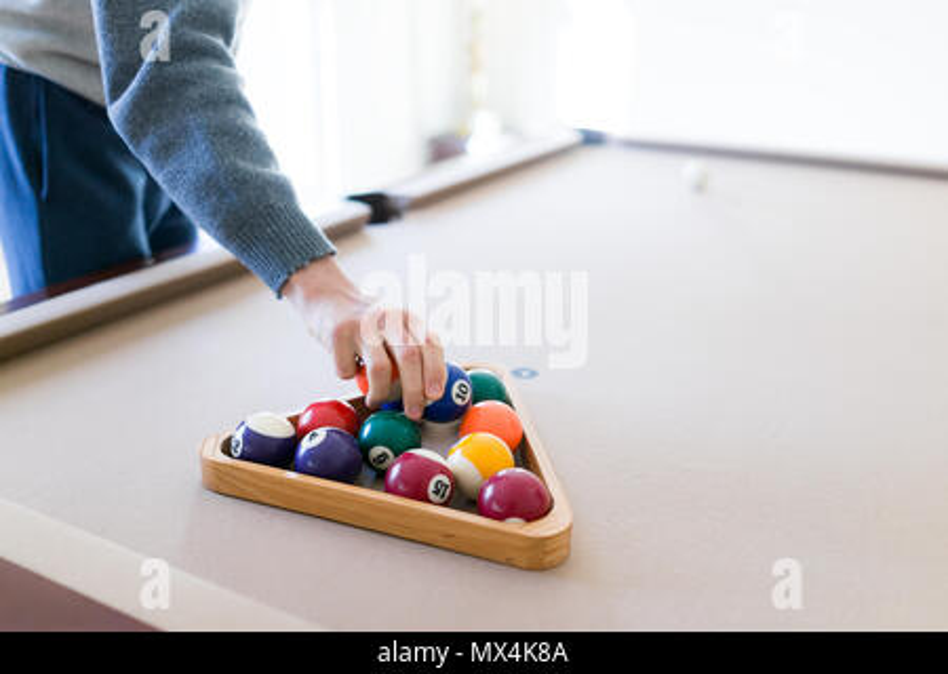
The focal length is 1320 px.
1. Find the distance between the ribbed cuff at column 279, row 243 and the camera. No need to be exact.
around 1.25 m
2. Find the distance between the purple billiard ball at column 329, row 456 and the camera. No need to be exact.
around 1.13 m
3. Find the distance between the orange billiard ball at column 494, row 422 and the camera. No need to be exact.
around 1.20 m
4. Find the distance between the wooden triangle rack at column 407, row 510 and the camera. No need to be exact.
around 1.07 m
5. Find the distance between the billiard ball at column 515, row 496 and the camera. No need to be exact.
around 1.08 m
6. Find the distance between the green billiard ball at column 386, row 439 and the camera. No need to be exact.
around 1.17 m
